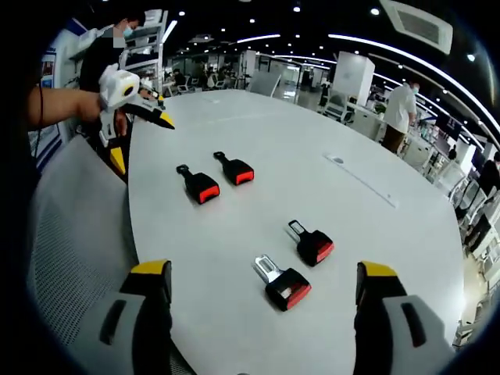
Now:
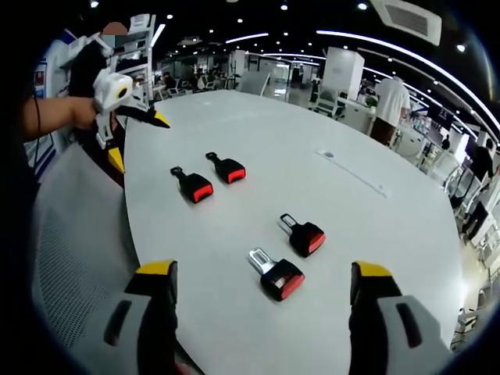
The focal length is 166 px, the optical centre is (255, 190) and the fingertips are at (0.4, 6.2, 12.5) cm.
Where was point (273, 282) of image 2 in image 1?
[278, 292]
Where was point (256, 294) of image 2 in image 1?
[260, 303]
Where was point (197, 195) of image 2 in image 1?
[203, 196]
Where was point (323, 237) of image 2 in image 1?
[331, 247]
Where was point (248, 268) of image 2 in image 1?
[253, 275]
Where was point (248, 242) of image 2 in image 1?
[254, 248]
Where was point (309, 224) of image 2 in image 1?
[318, 232]
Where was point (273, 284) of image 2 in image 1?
[278, 294]
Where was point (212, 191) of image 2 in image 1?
[218, 193]
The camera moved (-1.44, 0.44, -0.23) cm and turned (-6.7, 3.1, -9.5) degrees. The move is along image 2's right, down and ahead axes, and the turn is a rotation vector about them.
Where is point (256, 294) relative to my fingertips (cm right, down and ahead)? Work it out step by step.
Match in image 1: (260, 303)
Lens distortion: too large to triangulate
Depth ≈ 20.0 cm
Right of the camera ≈ 0.2 cm
Down from the camera ≈ 14.7 cm
Offset = (right, down, depth) − fingertips = (0.2, 14.7, 20.0) − (0.4, 6.2, 12.5) = (-0.2, 8.5, 7.5) cm
Would the fingertips close on that exact spot? no
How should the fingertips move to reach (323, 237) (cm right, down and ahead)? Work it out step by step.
Match in image 1: (331, 247)
Lens distortion: too large to triangulate
Depth ≈ 25.3 cm
Right of the camera ≈ 11.3 cm
Down from the camera ≈ 7.9 cm
Offset = (right, down, depth) − fingertips = (11.3, 7.9, 25.3) − (0.4, 6.2, 12.5) = (10.9, 1.7, 12.8) cm
Would the fingertips close on that exact spot? no
